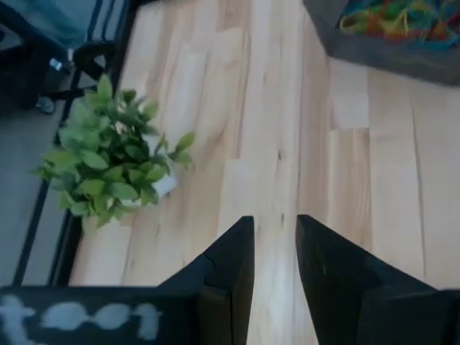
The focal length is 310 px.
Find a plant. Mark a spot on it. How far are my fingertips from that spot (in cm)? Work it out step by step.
Where the fingertips would meet: pixel (277, 230), depth ~ 11.0 cm
Plant: pixel (103, 168), depth ~ 30.2 cm
Forward = object depth - fingertip depth = 30.2 - 11.0 = 19.2 cm
Right of the fingertips ~ -15.2 cm
Down from the fingertips ~ -2.6 cm
Total distance = sqrt(forward**2 + right**2 + down**2) = sqrt(19.2**2 + (-15.2)**2 + (-2.6)**2) = 24.6 cm
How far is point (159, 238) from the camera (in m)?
0.405
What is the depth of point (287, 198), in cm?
35.7
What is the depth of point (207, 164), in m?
0.414
